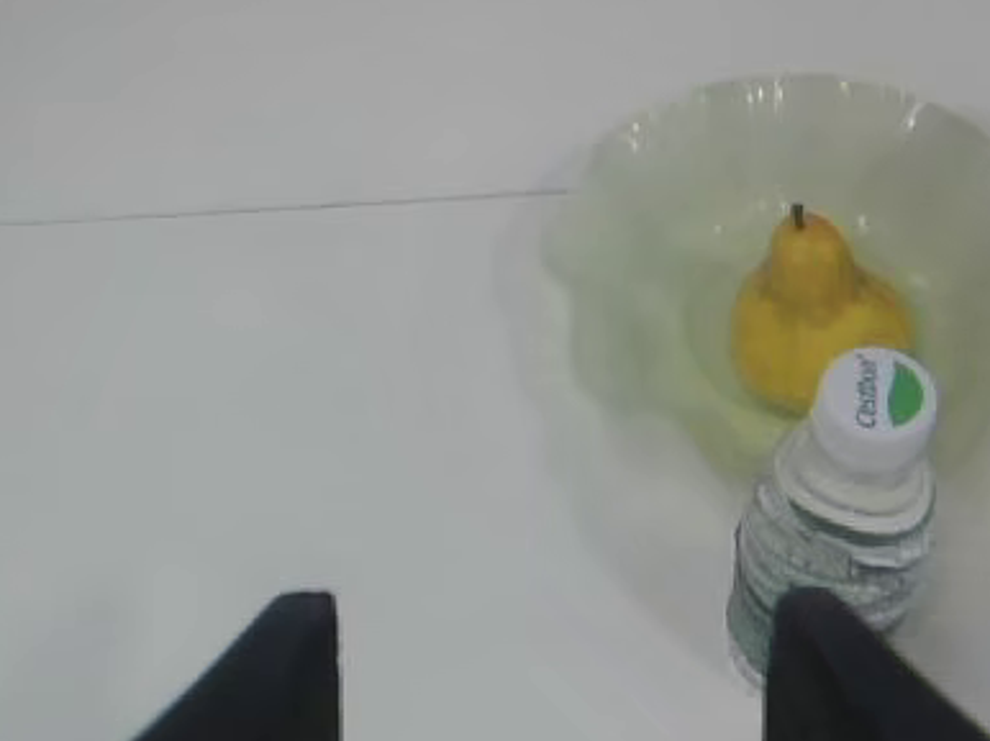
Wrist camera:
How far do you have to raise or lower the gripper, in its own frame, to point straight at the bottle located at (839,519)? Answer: down: 0.105 m
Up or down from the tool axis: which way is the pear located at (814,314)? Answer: down
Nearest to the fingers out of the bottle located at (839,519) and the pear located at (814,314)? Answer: the bottle
